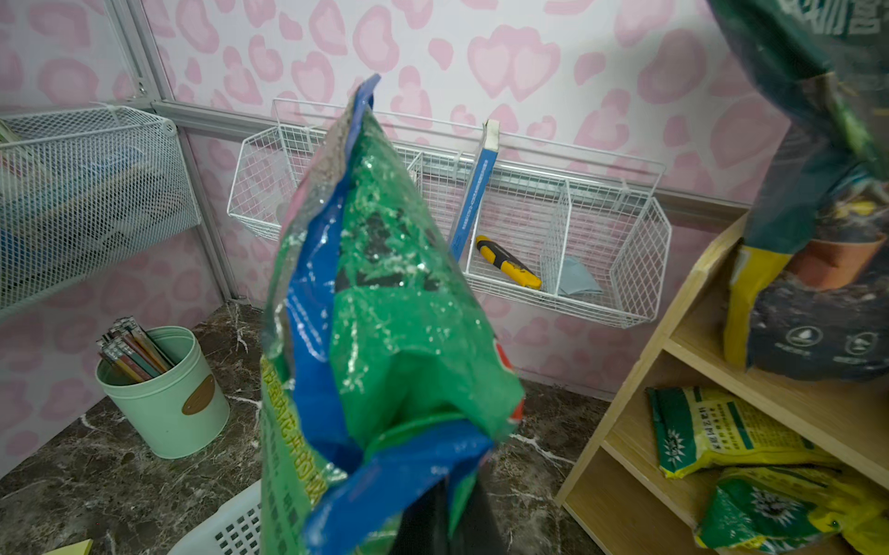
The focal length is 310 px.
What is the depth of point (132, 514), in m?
0.412
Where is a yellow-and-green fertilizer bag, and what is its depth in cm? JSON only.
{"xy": [711, 430], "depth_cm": 32.1}
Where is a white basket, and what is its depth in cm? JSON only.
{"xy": [97, 195], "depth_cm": 42.5}
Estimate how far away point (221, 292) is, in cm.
76.1
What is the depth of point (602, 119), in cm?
43.4
